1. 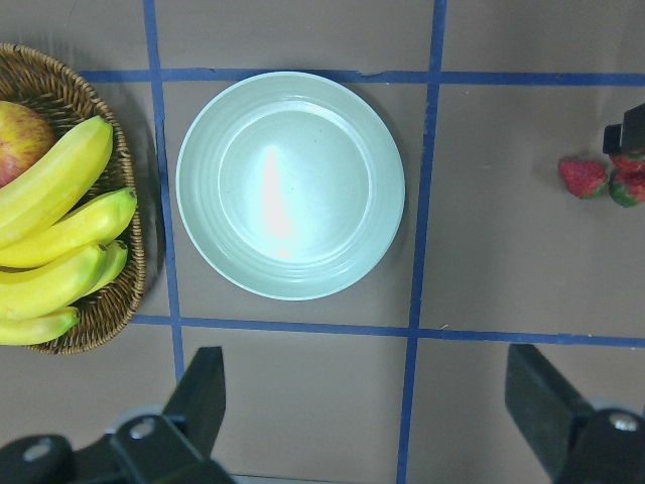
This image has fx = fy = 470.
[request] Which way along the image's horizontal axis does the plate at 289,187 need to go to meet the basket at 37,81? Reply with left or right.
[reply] Left
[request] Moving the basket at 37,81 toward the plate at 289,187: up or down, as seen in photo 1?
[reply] Down
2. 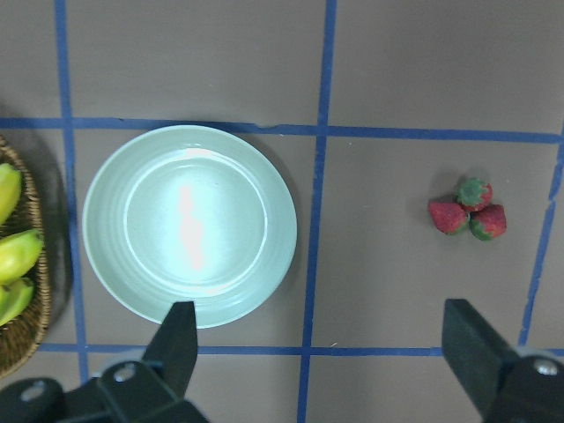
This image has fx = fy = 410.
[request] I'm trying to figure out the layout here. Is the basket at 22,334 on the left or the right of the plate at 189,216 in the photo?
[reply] Left
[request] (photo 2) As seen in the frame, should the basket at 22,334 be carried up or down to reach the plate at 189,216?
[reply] Up
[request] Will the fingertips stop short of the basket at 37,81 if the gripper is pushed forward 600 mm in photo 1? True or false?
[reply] False
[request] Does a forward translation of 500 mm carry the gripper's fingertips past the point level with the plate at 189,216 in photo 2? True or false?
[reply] True
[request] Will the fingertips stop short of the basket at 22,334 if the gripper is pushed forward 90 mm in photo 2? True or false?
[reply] True
